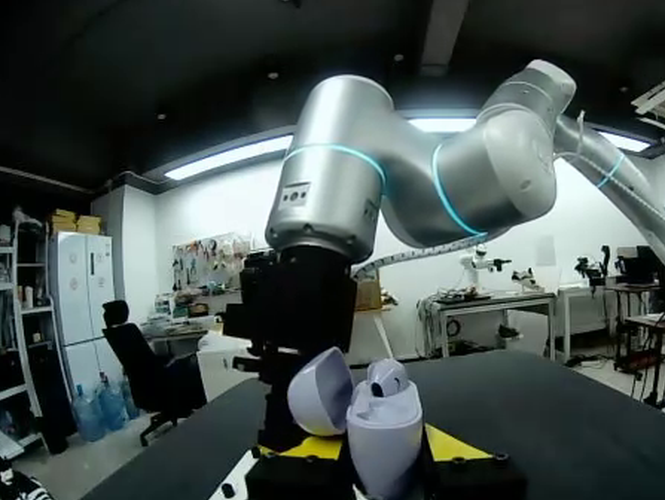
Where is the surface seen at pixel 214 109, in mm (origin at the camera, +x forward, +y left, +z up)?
(3170, 1381, 1634)

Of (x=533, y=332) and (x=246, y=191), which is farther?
(x=246, y=191)

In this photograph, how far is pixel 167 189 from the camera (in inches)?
148.90

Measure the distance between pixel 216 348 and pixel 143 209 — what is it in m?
2.53

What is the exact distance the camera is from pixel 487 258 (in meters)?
2.87

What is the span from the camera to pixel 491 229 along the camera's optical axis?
0.25 m

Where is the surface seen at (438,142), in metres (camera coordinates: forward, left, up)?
(0.275, -0.094, 0.106)

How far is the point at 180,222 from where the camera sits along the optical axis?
3645mm

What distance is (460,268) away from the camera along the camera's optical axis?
2927 millimetres

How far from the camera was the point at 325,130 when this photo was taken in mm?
265

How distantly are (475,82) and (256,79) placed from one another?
2225 mm

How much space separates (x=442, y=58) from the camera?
2397mm

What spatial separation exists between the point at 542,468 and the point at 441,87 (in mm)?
3320

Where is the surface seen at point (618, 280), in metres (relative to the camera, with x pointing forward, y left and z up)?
(2.024, -2.621, -0.145)

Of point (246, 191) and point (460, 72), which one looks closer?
point (460, 72)

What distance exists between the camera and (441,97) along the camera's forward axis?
2786mm

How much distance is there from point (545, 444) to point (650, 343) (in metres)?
3.22

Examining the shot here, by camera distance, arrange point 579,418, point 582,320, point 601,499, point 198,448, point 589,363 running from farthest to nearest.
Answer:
point 582,320 > point 589,363 > point 198,448 > point 579,418 > point 601,499

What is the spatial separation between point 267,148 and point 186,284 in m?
1.80

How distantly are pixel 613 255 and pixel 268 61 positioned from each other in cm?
434.1

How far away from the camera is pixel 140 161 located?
333.6 cm

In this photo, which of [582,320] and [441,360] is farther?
[582,320]

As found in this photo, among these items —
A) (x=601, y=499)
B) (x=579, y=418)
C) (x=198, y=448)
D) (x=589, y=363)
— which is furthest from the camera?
(x=589, y=363)
